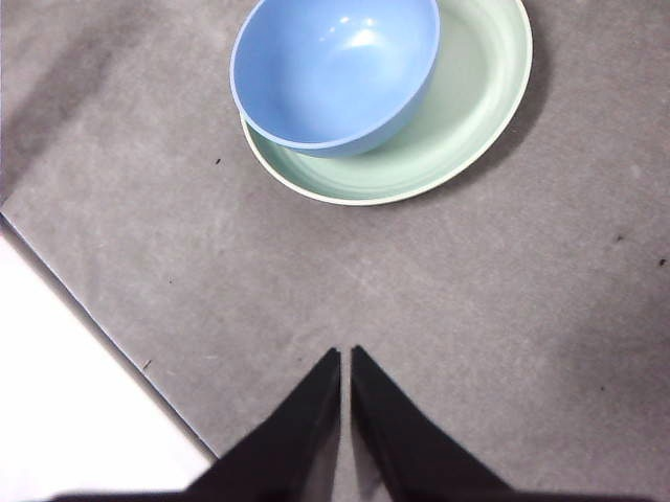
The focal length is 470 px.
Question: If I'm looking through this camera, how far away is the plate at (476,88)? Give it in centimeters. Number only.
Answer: 32.0

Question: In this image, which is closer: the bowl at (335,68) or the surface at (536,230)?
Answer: surface at (536,230)

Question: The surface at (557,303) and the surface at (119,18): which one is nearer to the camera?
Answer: surface at (557,303)

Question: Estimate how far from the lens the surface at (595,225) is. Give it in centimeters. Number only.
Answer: 27.7

